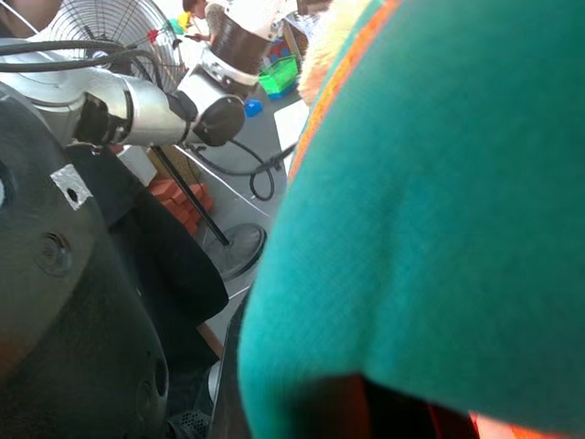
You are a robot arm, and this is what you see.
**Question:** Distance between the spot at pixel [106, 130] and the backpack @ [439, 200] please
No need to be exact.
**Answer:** 33 centimeters.

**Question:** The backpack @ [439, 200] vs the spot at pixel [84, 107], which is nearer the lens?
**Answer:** The backpack @ [439, 200].

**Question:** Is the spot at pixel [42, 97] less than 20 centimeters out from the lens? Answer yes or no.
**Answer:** No.

